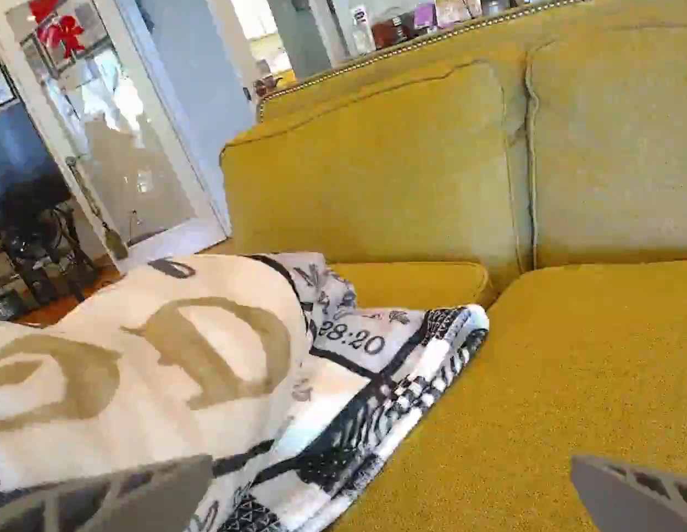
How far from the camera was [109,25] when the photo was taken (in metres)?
3.36

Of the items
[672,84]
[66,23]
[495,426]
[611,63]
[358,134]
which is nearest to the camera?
[495,426]

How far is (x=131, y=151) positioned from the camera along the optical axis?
3.78 meters

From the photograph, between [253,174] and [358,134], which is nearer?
[358,134]

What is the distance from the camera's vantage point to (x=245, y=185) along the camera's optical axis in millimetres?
1081

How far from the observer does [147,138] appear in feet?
12.19

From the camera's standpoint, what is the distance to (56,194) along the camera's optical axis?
4.11m

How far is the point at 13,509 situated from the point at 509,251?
75.8 centimetres

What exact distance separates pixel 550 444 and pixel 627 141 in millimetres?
439

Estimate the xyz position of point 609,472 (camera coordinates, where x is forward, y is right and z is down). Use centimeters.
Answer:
(8.6, 4.7, 3.6)

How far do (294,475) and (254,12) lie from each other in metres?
2.36

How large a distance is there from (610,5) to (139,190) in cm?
363.3

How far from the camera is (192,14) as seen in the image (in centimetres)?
326.7

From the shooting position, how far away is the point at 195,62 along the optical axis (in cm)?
343.5

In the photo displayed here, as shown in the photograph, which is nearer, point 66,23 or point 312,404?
point 312,404

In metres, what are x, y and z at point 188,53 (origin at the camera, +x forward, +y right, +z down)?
(3.422, -0.981, -1.342)

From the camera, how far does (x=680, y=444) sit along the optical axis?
0.31 m

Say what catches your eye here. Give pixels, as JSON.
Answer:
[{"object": "blanket", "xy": [154, 380]}]
